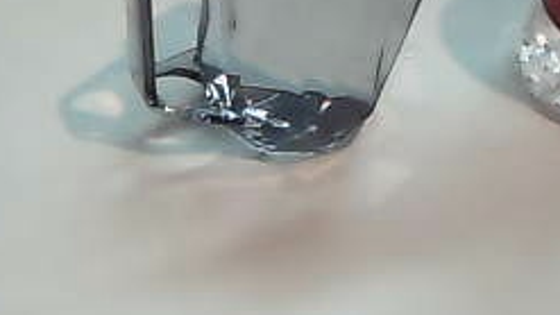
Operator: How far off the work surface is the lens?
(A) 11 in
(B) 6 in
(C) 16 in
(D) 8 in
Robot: (A) 11 in
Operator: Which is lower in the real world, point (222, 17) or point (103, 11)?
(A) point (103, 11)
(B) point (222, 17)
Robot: (A) point (103, 11)
